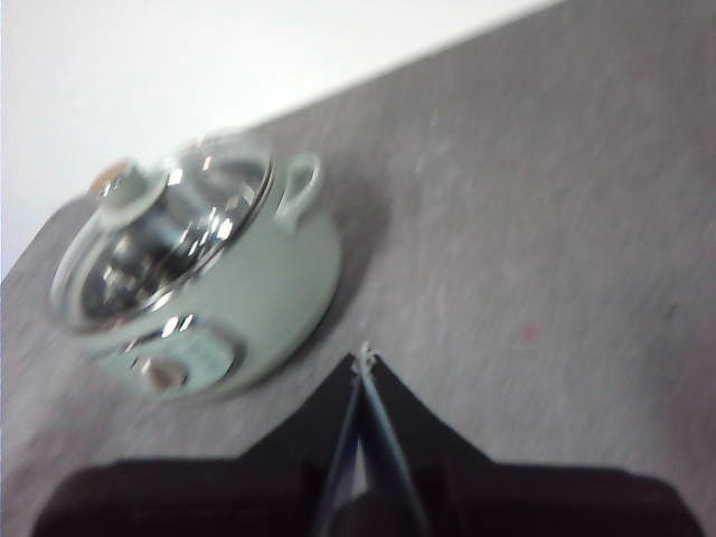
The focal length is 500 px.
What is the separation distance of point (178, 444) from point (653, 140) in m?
0.485

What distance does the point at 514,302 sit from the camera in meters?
0.383

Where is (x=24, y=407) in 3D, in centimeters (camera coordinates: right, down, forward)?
(-41.7, 17.2, 61.5)

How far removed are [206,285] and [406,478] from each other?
314mm

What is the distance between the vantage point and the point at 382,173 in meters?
0.576

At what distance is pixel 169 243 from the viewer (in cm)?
46.8

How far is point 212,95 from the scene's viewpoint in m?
0.810

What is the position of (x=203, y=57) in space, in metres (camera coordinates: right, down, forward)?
(-0.246, -0.315, 0.762)

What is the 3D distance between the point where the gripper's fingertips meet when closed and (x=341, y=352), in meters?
0.302

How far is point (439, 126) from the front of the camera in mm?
582

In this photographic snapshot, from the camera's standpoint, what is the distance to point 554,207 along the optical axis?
424mm

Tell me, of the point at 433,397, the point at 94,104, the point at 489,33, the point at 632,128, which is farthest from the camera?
the point at 94,104

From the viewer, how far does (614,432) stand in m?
0.294

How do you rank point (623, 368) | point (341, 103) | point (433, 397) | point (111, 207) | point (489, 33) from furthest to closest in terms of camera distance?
point (341, 103) → point (489, 33) → point (111, 207) → point (433, 397) → point (623, 368)

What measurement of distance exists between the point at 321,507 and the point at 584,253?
13.98 inches

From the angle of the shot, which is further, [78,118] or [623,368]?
[78,118]

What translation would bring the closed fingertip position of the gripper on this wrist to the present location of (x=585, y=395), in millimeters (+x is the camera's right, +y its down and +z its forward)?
(136, 54, 181)

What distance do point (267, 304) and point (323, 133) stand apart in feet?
1.245

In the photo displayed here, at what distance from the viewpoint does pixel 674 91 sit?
44.3 centimetres

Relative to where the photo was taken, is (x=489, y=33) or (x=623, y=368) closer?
(x=623, y=368)

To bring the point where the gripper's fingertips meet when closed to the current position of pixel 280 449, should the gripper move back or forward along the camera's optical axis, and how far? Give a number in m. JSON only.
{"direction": "back", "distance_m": 0.052}

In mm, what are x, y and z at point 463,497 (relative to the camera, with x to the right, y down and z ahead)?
(10, 24, 54)

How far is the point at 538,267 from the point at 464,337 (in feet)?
0.262

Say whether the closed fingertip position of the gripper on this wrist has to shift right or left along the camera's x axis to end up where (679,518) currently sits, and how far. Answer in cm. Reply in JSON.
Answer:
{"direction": "right", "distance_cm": 3.4}

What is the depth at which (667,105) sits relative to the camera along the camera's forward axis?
0.436 metres

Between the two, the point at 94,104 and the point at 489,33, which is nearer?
the point at 489,33

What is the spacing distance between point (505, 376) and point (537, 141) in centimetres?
24.9
